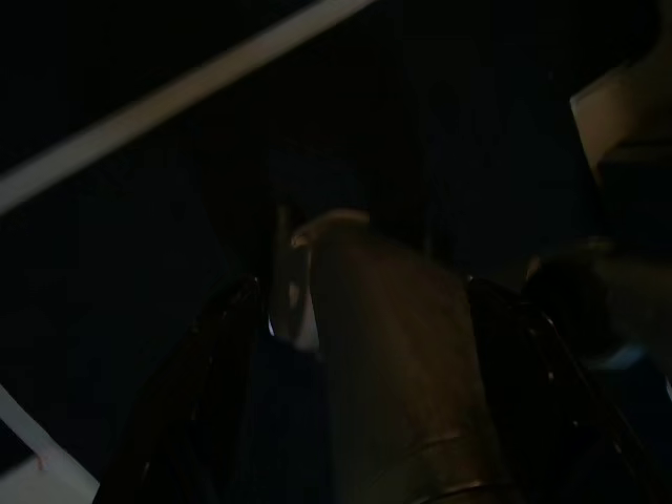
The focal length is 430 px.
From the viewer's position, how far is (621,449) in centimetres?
6.1

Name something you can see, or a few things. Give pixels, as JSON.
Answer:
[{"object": "brownish rounded container", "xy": [378, 357]}]

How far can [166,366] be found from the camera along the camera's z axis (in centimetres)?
7.4

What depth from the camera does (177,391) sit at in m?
0.069

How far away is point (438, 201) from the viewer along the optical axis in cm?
66.9

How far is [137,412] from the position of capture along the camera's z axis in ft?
0.218

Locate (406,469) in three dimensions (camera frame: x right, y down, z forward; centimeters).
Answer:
(1.6, 5.1, 9.8)

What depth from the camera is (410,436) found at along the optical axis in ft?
0.338

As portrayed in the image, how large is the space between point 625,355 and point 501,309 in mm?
295

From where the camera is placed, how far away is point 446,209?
2.216ft

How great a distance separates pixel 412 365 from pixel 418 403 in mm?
11

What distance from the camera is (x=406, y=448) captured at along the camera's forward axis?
0.333 ft

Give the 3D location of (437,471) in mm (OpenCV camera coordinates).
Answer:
(21, 49, 94)
